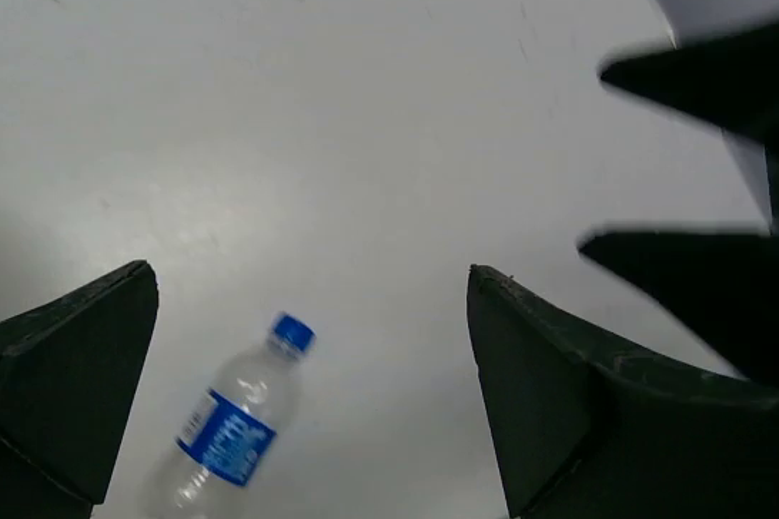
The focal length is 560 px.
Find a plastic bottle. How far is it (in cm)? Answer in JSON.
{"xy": [194, 502], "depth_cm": 36.7}
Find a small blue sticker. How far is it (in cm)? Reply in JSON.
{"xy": [227, 441], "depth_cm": 35.7}
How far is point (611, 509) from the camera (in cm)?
7.4
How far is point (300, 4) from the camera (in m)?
0.505
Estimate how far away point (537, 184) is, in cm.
52.4
